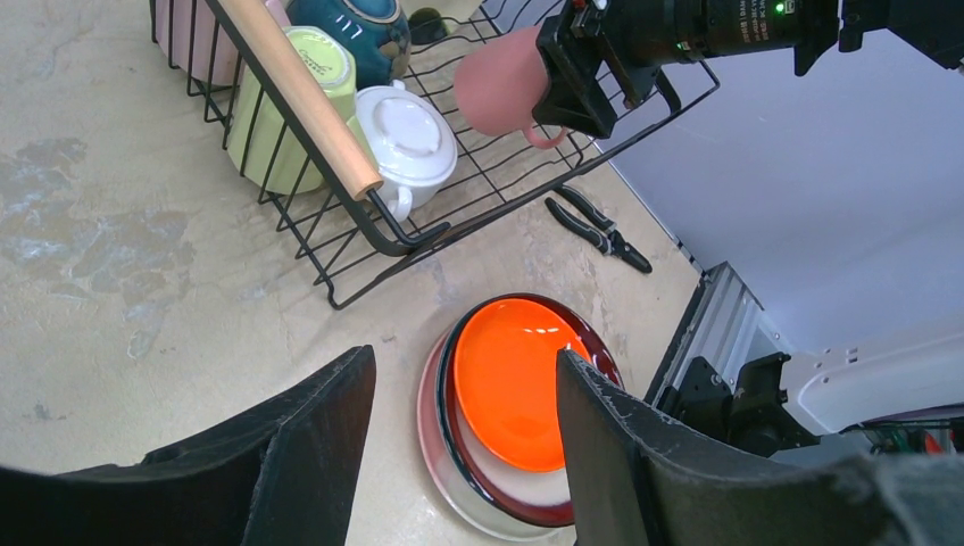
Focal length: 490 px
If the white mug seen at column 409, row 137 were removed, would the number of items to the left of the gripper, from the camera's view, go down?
yes

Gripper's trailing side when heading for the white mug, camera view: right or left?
right

